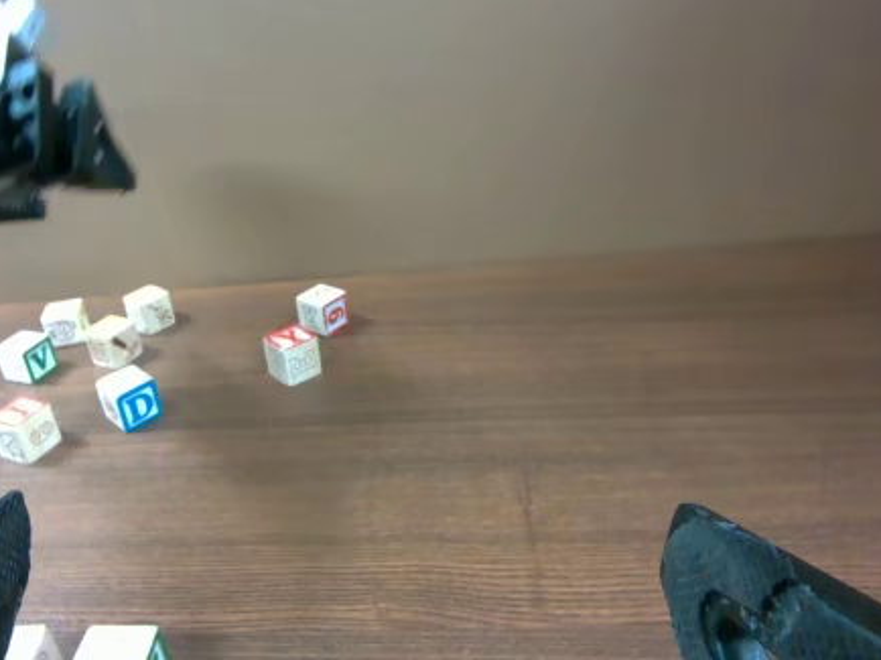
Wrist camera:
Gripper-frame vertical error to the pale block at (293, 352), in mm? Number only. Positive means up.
-160
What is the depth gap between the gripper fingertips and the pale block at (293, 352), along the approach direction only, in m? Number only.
0.333
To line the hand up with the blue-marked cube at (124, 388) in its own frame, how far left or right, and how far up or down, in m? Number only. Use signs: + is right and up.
[-0.150, -0.169]
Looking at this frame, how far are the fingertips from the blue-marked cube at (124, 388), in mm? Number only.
374
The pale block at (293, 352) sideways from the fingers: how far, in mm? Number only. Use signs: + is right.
-40
